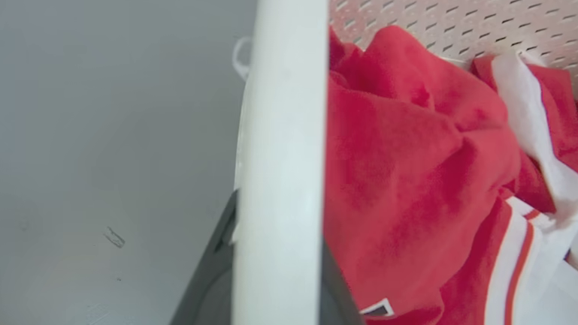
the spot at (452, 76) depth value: 0.155 metres
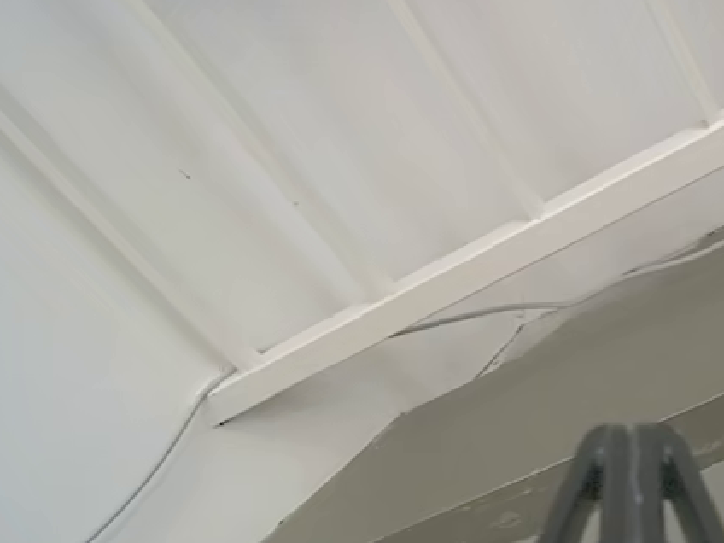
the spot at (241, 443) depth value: 1.067 metres
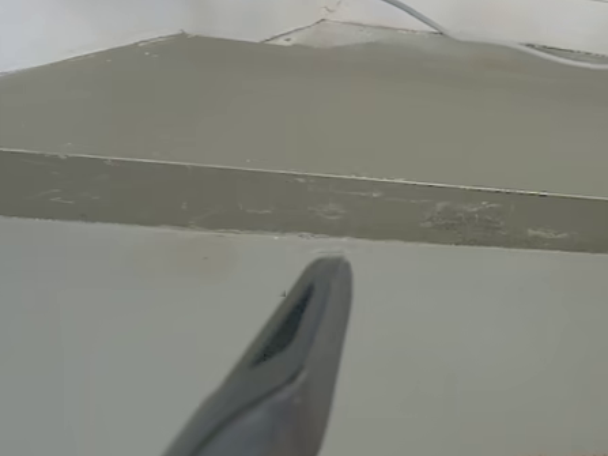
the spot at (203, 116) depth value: 0.697 metres
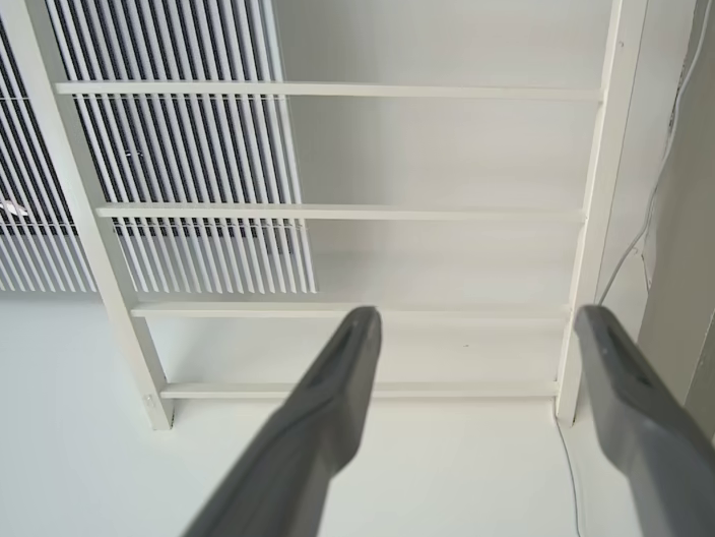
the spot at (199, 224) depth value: 0.977 metres
